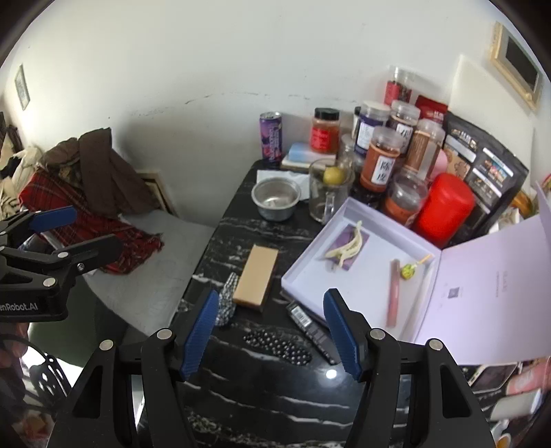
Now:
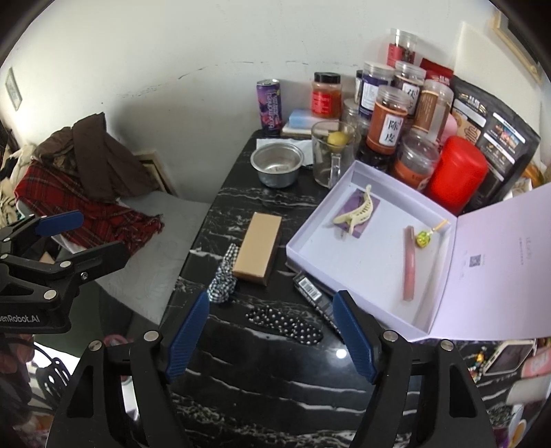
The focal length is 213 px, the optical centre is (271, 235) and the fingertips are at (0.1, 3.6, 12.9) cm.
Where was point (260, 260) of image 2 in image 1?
[258, 288]
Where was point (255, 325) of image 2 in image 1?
[251, 347]
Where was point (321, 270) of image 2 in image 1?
[311, 300]
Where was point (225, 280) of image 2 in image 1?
[225, 305]
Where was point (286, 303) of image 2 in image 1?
[279, 328]
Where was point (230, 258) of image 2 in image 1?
[230, 286]
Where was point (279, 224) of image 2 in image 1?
[275, 256]
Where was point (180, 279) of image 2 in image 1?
[183, 301]
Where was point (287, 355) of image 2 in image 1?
[279, 374]
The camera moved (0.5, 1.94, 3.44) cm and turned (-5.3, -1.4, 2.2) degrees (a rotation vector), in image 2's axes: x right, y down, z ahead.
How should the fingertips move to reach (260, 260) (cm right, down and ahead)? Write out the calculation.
Match in image 1: (258, 288)
Lens distortion: small
Without the rotation = (258, 288) rotated by (5.3, 1.4, -2.2) degrees = (265, 268)
Shift in y = 268 - 260 = 8 px, too small to triangulate
Depth ≈ 28.1 cm
Right of the camera = (x - centre x) · depth / focal length = (260 - 271) · 28.1 / 213 = -1.5 cm
Down from the camera = (y - centre y) · depth / focal length = (260 - 235) · 28.1 / 213 = 3.3 cm
From the fingertips = (right, down, depth) - fingertips = (-1.5, 3.3, 28.1) - (0.1, 3.6, 12.9) = (-1.6, -0.3, 15.2) cm
Would closing now pinch that exact spot? no
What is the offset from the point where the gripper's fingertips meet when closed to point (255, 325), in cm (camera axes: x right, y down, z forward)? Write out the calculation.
Match in image 1: (251, 347)
Lens distortion: too large to triangulate
Depth ≈ 27.0 cm
Right of the camera ≈ -2.2 cm
Down from the camera ≈ 12.3 cm
From the fingertips = (right, down, depth) - fingertips = (-2.2, 12.3, 27.0) - (0.1, 3.6, 12.9) = (-2.3, 8.7, 14.1) cm
Would closing now pinch that exact spot? no
